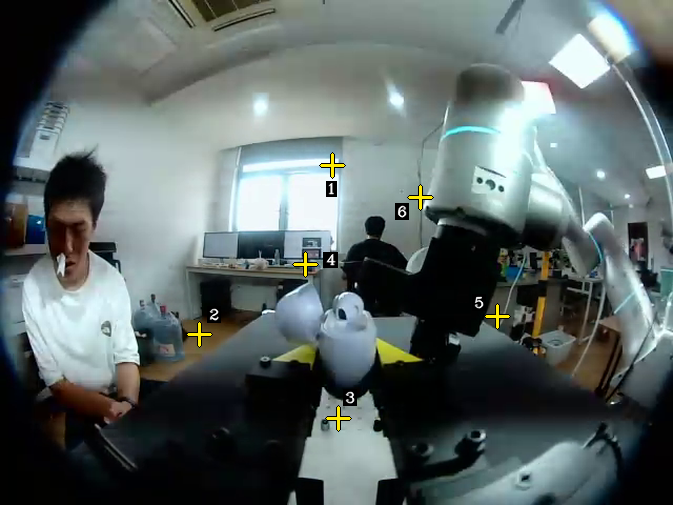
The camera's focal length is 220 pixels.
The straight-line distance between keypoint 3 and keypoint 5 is 1.55 meters.
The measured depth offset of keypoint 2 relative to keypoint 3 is 1.73 meters.
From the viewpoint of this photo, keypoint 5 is 1.28 meters away.
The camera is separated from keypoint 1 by 2.88 meters.
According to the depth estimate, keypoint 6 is 2.75 meters from the camera.
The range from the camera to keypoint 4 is 2.48 meters.
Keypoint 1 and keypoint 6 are 1.26 meters apart.
